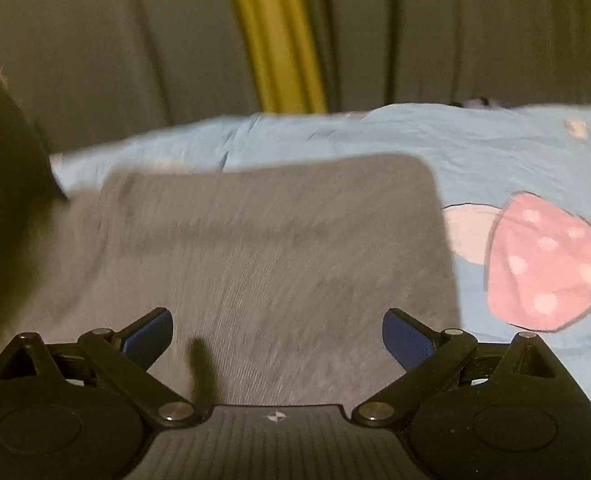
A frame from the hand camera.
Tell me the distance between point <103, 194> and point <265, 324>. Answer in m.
Looks like 0.202 meters.
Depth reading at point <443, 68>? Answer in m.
That's 0.949 meters.
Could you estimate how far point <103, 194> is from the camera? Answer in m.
Point <103, 194> sits about 0.263 meters away.
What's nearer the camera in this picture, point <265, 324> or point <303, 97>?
Should be point <265, 324>.
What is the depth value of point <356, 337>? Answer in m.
Somewhere near 0.147 meters.
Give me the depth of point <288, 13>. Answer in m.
Close to 0.886 meters.
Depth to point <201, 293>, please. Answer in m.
0.185 meters from the camera.
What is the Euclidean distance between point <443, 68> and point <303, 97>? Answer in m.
The distance is about 0.495 meters.
